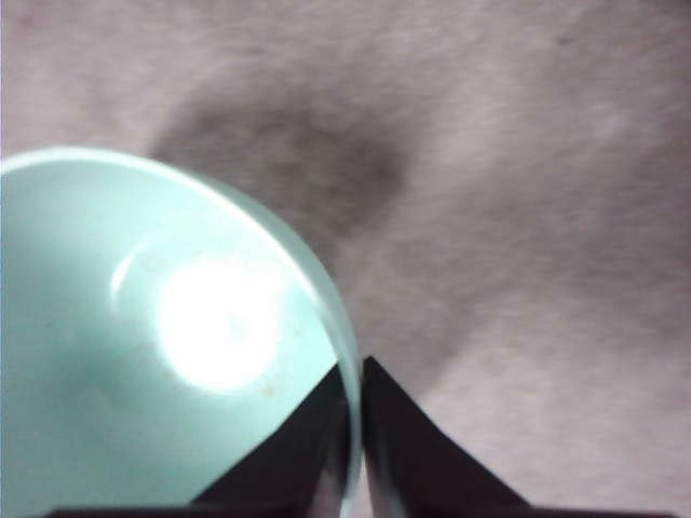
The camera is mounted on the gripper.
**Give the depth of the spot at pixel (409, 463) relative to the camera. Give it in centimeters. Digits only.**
7.6

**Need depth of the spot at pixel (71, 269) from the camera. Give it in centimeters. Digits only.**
14.4

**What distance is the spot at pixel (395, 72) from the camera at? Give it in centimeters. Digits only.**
14.0

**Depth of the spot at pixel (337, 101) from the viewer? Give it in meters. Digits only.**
0.144

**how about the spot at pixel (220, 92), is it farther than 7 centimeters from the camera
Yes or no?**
yes

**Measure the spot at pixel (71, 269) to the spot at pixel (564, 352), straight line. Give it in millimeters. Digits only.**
150

